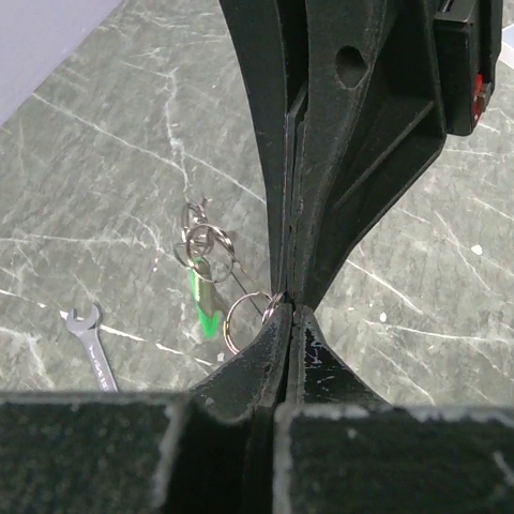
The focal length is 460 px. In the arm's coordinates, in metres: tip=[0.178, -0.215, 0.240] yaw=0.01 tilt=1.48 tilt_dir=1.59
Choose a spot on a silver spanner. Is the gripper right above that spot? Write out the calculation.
Silver spanner: pixel (84, 327)
Going straight down, the gripper lands at: (354, 455)
Offset right in the picture ≈ -0.244 m
Offset up in the picture ≈ 0.114 m
Picture right, in the arm's axes = (cos(yaw), sin(yaw)) = (cos(0.01), sin(0.01)) = (1.000, 0.010)
Picture up, in the arm's axes = (-sin(yaw), cos(yaw)) = (-0.010, 1.000)
Move = offset right × picture right + offset up × picture up = -0.244 × (1.000, 0.010) + 0.114 × (-0.010, 1.000) = (-0.245, 0.112) m
Target = tip + move = (0.178, -0.215) + (-0.245, 0.112) = (-0.067, -0.103) m
Length of the move = √((-0.245)² + 0.112²) = 0.269 m
Lined up (within 0.02 m)? 0.269 ≥ 0.02, so no
